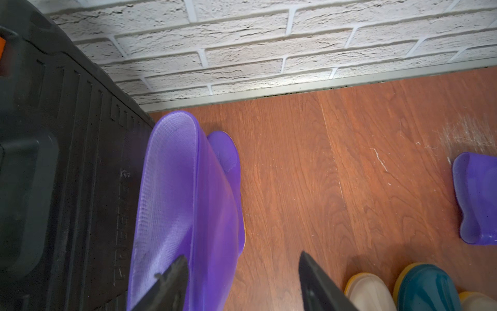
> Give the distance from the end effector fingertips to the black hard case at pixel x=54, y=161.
Around 21.0 cm, I'd say.
